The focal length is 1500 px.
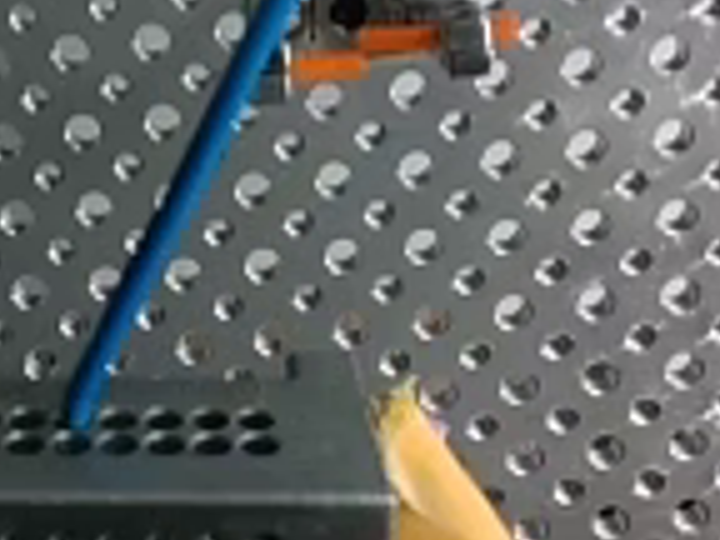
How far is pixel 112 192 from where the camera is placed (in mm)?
370

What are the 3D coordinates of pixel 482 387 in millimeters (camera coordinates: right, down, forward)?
(30, 30, 395)

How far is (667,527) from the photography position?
16.21 inches

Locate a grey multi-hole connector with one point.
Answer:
[122, 467]

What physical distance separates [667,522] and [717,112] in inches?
4.25

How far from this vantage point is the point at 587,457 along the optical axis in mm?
404

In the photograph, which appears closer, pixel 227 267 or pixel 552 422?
pixel 227 267

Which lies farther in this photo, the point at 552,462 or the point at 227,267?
the point at 552,462

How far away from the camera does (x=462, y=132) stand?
0.38 metres

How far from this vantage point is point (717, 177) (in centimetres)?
38.5

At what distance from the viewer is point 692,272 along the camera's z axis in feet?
1.28

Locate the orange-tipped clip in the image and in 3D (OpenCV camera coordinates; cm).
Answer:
[382,37], at (0.3, -3.2, 20.7)

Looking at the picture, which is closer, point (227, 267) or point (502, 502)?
point (227, 267)

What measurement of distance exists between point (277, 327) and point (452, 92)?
7.3cm

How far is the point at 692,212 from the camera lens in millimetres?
387

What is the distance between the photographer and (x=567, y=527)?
0.41 metres

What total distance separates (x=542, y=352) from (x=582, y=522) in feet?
0.16

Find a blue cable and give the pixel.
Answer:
(242, 77)

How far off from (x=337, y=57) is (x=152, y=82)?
163mm

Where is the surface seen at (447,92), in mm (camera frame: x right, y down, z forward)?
(21, -43, 370)
